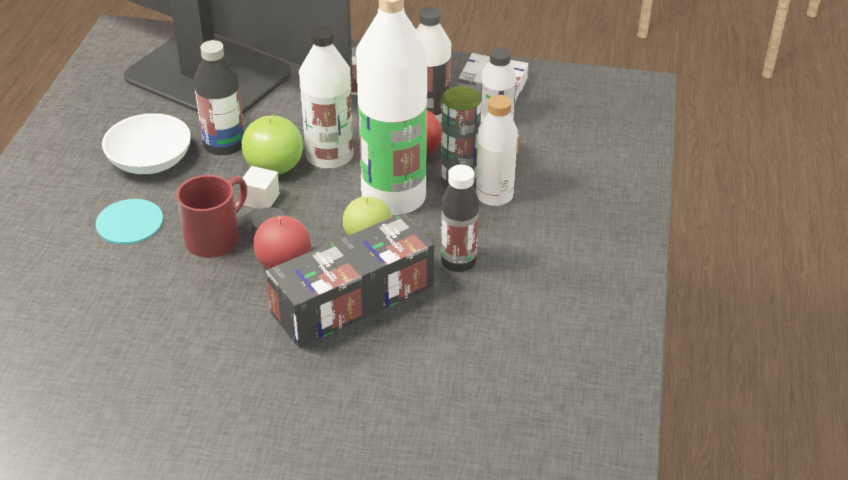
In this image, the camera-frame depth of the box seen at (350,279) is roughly 1.4 metres.
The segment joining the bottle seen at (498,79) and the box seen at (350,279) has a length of 0.4 metres.
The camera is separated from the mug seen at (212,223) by 1.5 metres.
